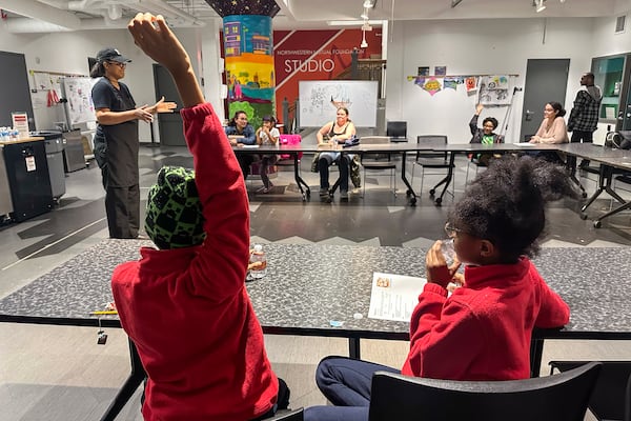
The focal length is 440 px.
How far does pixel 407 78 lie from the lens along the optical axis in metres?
9.95

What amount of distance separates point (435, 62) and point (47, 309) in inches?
386

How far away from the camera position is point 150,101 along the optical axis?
460 inches

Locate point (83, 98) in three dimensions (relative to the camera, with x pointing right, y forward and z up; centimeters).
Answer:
(-500, 947, 241)

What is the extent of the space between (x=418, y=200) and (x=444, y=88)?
4839mm

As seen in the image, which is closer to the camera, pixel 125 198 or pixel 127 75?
pixel 125 198

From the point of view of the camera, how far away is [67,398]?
2.11 m

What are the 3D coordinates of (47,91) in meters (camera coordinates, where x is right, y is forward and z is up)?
(-5.23, 8.58, 2.33)

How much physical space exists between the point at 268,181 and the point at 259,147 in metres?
0.89

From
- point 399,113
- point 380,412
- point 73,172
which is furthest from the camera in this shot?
point 399,113

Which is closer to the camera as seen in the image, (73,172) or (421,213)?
(421,213)

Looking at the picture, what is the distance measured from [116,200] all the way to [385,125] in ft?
25.4

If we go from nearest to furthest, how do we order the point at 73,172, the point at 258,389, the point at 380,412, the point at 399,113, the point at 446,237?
the point at 380,412 < the point at 258,389 < the point at 446,237 < the point at 73,172 < the point at 399,113

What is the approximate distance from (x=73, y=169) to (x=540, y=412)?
905 centimetres

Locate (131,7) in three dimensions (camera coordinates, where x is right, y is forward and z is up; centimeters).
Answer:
(-338, 810, 373)

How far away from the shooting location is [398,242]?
14.3 feet

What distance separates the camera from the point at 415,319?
1106 mm

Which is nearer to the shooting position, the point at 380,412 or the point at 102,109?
the point at 380,412

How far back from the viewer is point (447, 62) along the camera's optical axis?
9766 millimetres

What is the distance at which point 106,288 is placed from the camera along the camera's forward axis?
5.06 feet

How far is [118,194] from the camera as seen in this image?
3643mm

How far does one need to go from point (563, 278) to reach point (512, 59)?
948cm

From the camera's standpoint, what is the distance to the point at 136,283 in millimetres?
920
